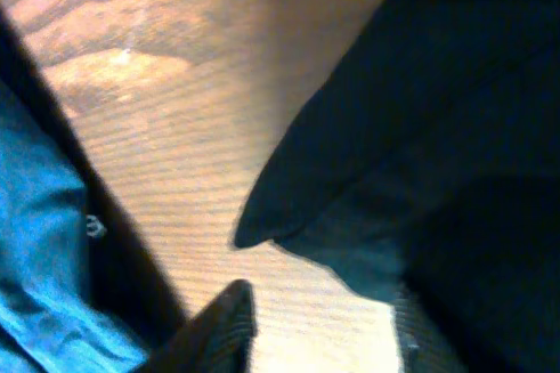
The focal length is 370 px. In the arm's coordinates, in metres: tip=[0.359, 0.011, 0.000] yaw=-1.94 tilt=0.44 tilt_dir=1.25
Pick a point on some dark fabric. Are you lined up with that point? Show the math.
Dark fabric: at (473, 172)
Going straight down, the gripper lands at: (335, 280)
Error right in the image ≈ 0.029 m
Error up in the image ≈ 0.040 m
Image right, in the arm's axes = (cos(yaw), sin(yaw)) = (cos(-1.94), sin(-1.94)) = (-0.361, -0.933)
Image up, in the arm's axes = (-sin(yaw), cos(yaw)) = (0.933, -0.361)
Move = error right · image right + error up · image up = 0.029 · (-0.361, -0.933) + 0.040 · (0.933, -0.361) = (0.027, -0.041) m
New position = tip + move = (0.359, 0.011) + (0.027, -0.041) = (0.386, -0.030) m
Length of the move = √(0.027² + (-0.041)²) = 0.049 m
Lined up (within 0.02 m)? 0.049 ≥ 0.02, so no
